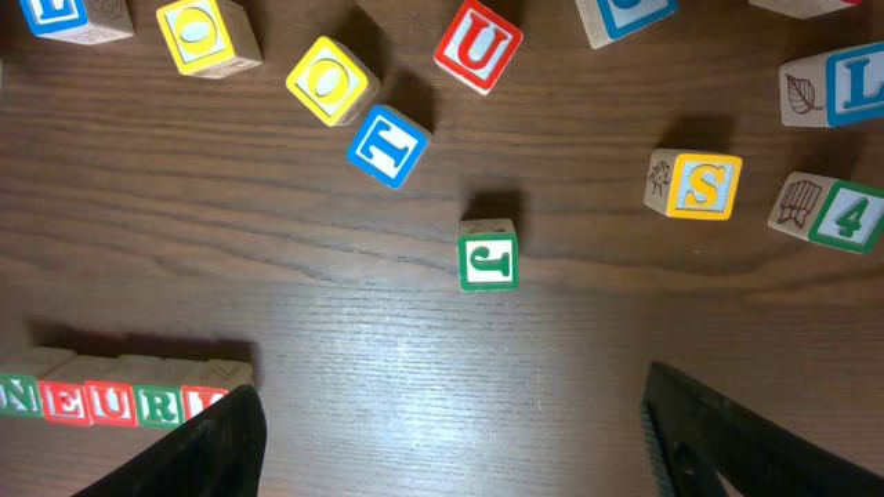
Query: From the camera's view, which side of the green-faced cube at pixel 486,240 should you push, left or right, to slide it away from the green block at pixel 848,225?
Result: right
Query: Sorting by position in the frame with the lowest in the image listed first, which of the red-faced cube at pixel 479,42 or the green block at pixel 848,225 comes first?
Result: the green block
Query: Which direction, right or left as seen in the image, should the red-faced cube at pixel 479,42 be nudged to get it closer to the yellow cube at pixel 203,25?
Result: left
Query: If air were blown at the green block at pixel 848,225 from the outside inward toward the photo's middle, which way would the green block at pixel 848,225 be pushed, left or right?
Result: left
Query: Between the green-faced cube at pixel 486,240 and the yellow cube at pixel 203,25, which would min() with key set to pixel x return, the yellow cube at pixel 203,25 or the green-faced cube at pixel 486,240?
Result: the yellow cube
